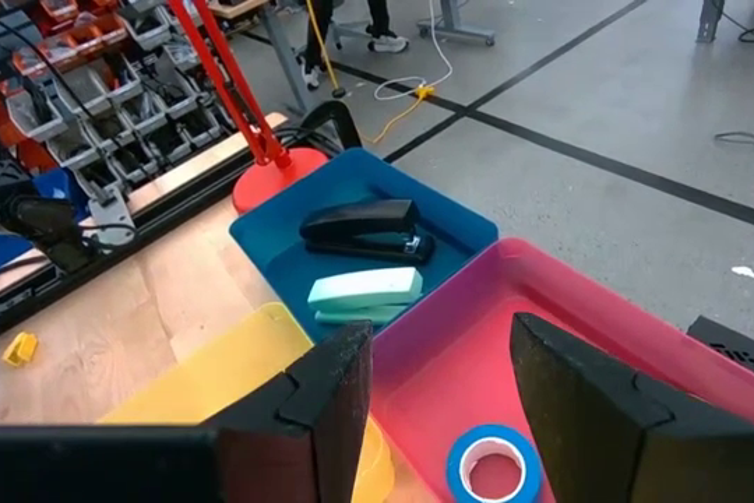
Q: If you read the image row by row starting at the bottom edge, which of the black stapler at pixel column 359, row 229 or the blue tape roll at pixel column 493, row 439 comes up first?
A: the blue tape roll
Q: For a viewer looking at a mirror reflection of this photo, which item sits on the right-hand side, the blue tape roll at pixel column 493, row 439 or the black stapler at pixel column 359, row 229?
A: the black stapler
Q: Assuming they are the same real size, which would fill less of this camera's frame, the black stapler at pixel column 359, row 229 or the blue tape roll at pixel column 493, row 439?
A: the black stapler
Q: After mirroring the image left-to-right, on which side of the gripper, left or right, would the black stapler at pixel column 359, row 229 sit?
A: right
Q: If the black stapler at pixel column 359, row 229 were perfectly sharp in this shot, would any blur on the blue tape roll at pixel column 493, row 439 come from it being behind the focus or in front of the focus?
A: in front of the focus
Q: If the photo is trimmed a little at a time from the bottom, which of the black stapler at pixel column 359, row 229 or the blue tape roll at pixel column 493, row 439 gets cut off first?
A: the blue tape roll
